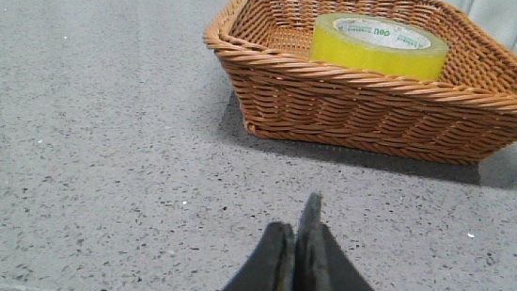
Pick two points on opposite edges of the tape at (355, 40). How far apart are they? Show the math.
Real size ≈ 10.3 cm
Edge pixels: (314, 33), (445, 57)
Apparent size = √((445 − 314)² + (57 − 33)²) = 133 px
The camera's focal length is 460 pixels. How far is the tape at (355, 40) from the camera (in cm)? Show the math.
Depth = focal length × real size / apparent size = 460 × 10.3 / 133 = 35.6 cm
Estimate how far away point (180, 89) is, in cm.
37.1
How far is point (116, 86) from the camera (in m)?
0.355
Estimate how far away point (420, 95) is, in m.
0.270
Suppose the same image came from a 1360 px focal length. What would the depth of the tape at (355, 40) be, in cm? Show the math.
Depth = focal length × real size / apparent size = 1360 × 10.3 / 133 = 105.3 cm
